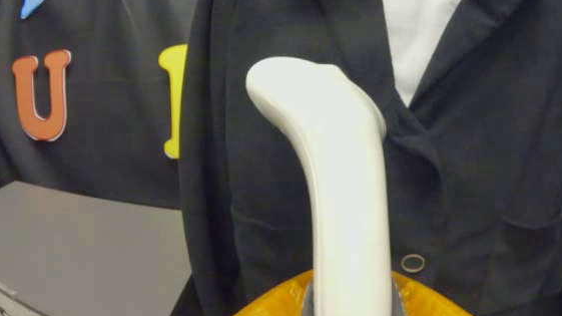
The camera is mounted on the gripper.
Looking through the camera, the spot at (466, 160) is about 10 in away.
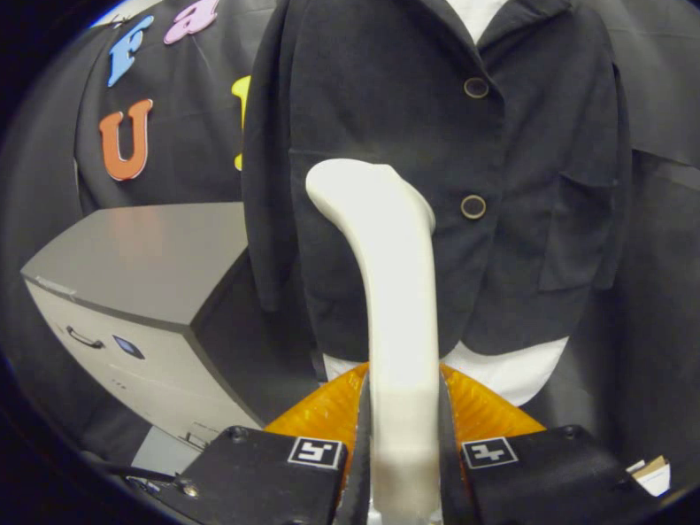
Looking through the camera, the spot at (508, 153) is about 8 in away.
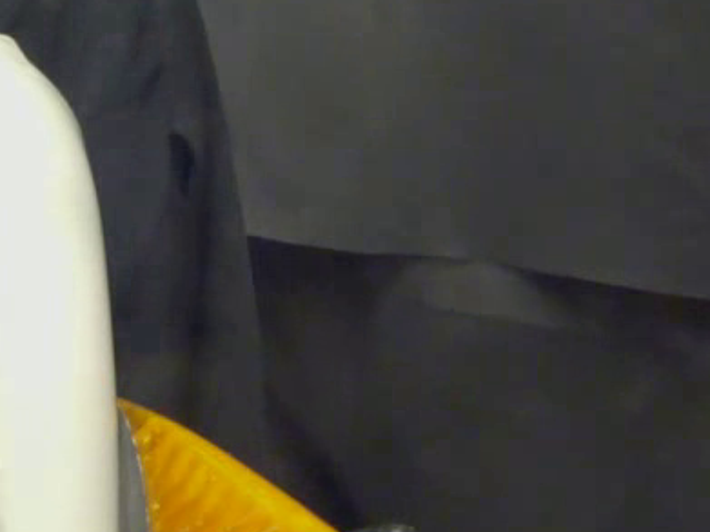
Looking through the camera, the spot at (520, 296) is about 18 in away.
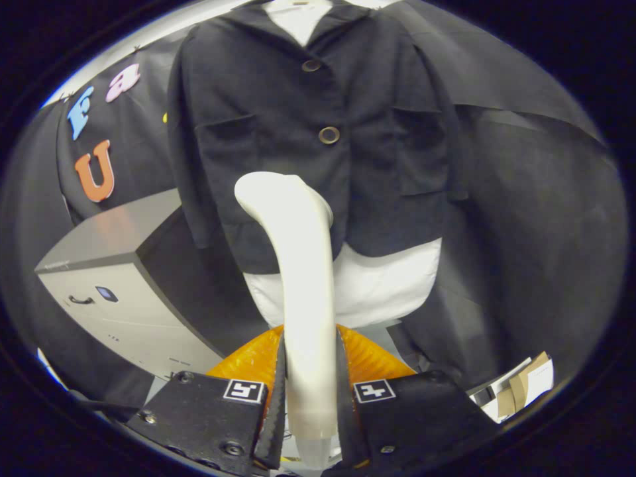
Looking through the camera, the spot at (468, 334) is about 23 in away.
